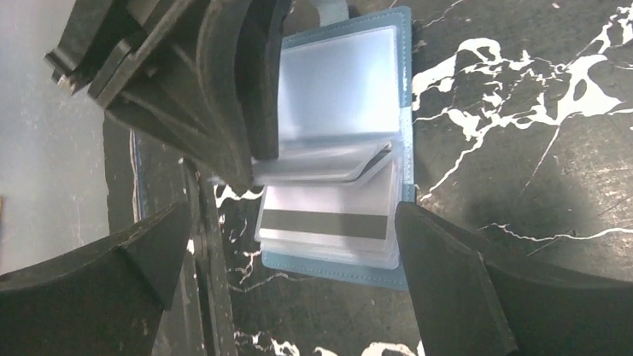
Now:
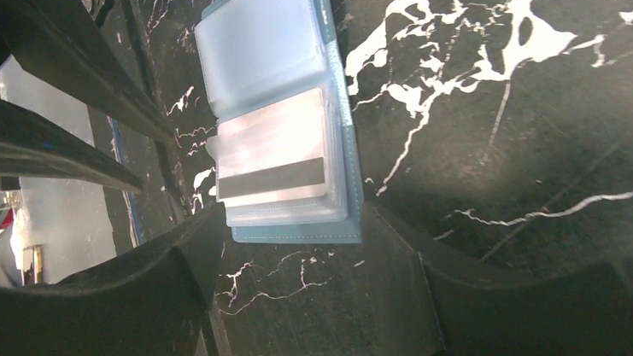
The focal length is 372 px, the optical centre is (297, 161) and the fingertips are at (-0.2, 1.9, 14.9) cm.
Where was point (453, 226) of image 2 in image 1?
[488, 236]
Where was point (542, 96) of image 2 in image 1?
[585, 144]
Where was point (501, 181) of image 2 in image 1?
[538, 205]
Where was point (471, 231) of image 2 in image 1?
[504, 242]
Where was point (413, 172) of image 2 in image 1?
[458, 186]
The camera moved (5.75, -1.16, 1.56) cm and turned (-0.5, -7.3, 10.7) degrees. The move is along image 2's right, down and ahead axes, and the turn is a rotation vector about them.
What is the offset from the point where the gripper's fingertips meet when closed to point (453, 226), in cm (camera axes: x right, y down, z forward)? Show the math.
In image 1: (488, 236)
Lens distortion: small
With the camera's turn undone = (488, 236) rotated by (0.5, 7.3, -10.7) degrees = (563, 194)
Parallax in x = 563 - 453 = 110 px
Pixels from centre = 563 - 297 = 266 px
Depth = (focal length * move right - pixels from centre * move ahead) / parallax = (372 * 5.75 - 266 * 1.56) / 110 = (2139 - 414.96) / 110 = 1724.04 / 110 = 15.7 cm
Right of the camera = (x - centre x) * depth / focal length = (453 - 297) * 15.7 / 372 = 6.6 cm
Down from the camera = (y - centre y) * depth / focal length = (226 - 161) * 15.7 / 372 = 2.7 cm
Offset = (right, down, depth) - fingertips = (6.6, 2.7, 15.7) - (-0.2, 1.9, 14.9) = (6.8, 0.8, 0.8) cm
Between the fingers? no
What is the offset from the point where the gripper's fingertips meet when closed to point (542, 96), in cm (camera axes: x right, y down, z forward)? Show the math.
In image 1: (585, 144)
Lens distortion: small
With the camera's turn undone = (585, 144) rotated by (0.5, 7.3, -10.7) degrees = (660, 74)
Parallax in x = 660 - 542 = 118 px
Pixels from centre = 660 - 297 = 363 px
Depth = (focal length * move right - pixels from centre * move ahead) / parallax = (372 * 5.75 - 363 * 1.56) / 118 = (2139 - 566.28) / 118 = 1572.72 / 118 = 13.3 cm
Right of the camera ~ 8.9 cm
Down from the camera ~ -2.4 cm
Offset = (right, down, depth) - fingertips = (8.9, -2.4, 13.3) - (-0.2, 1.9, 14.9) = (9.1, -4.3, -1.6) cm
Between the fingers? no
